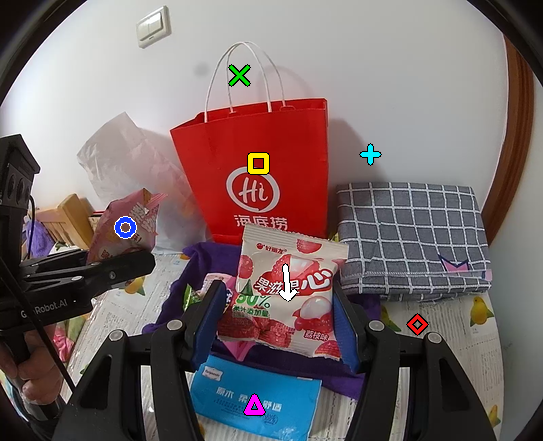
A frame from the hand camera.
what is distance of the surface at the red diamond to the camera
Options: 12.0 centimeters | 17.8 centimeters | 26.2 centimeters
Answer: 26.2 centimeters
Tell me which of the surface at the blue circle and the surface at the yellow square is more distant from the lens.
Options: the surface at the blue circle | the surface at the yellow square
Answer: the surface at the yellow square
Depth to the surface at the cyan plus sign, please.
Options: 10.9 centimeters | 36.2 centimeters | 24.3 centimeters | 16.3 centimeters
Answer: 36.2 centimeters
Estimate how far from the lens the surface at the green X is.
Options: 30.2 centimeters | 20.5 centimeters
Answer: 30.2 centimeters
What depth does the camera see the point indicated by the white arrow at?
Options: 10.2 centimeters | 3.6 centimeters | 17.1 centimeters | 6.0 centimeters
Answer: 10.2 centimeters
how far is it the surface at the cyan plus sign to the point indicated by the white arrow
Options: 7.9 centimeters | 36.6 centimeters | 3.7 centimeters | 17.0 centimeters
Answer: 36.6 centimeters
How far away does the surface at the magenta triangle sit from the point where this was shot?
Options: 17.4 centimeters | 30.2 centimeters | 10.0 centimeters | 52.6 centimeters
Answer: 17.4 centimeters
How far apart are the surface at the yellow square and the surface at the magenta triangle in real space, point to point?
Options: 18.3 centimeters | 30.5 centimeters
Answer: 30.5 centimeters
